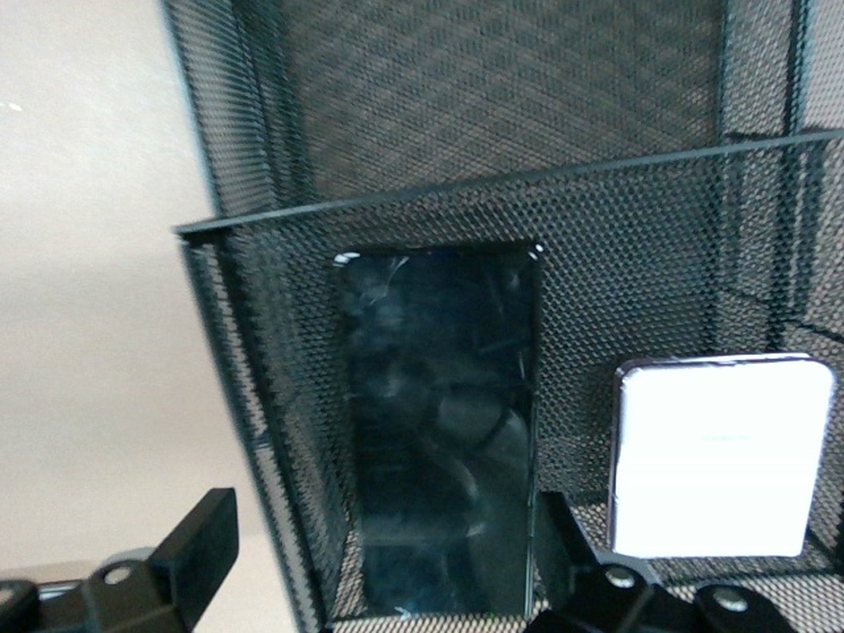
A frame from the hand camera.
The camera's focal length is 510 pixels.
Specify the displacement of the fingertips to the small white-lavender phone at pixel (719,454), resolved along the gripper's left-right, up-down and forward-back axes. Right: 0.122 m, up: 0.006 m, forward: 0.026 m
Specify the displacement of the fingertips to the long black slab phone at pixel (441,449), resolved along the gripper's left-right, up-down and forward-back axes. Right: 0.017 m, up: 0.005 m, forward: 0.034 m
